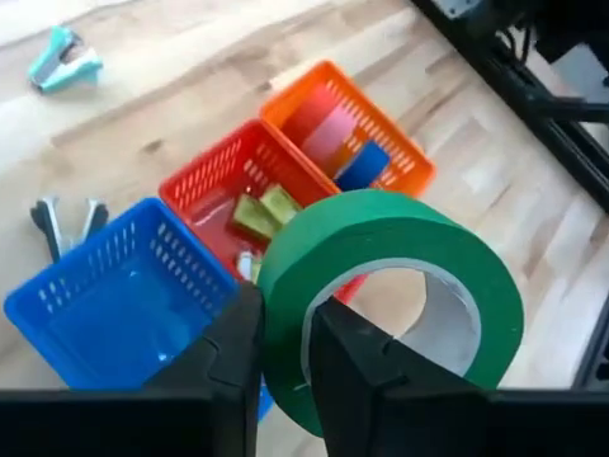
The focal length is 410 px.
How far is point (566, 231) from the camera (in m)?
0.62
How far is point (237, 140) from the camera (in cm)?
36.2
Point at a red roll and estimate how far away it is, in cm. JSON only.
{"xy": [311, 112], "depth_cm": 39.2}
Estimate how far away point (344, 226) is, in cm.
9.0
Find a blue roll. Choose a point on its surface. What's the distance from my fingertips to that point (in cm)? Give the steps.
Where the fingertips would meet: at (284, 305), depth ≈ 11.0 cm
Blue roll: at (363, 163), depth ≈ 38.0 cm
Forward = object depth - fingertip depth = 38.0 - 11.0 = 27.0 cm
Right of the fingertips ≈ 9.9 cm
Down from the fingertips ≈ -8.4 cm
Total distance = √(forward² + right² + down²) = √(27.0² + 9.9² + (-8.4)²) = 30.0 cm
